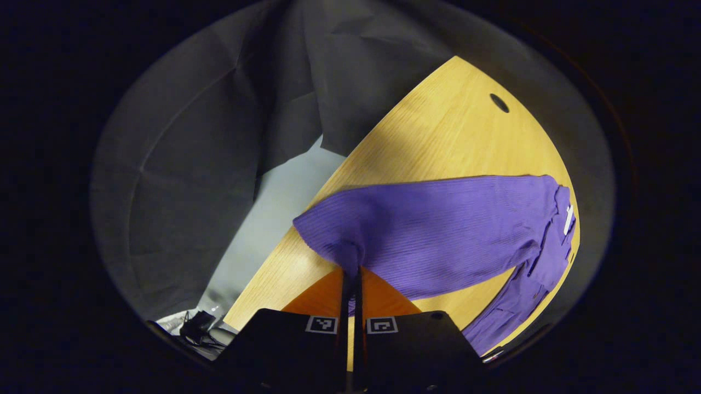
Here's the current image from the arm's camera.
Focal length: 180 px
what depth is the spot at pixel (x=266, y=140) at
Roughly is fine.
64 cm

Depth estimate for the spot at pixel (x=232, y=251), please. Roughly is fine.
98 cm

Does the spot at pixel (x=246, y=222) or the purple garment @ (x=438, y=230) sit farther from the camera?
the spot at pixel (x=246, y=222)

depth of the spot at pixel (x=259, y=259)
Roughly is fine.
100 cm

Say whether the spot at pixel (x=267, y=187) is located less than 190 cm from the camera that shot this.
yes

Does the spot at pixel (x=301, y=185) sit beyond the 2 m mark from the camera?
no

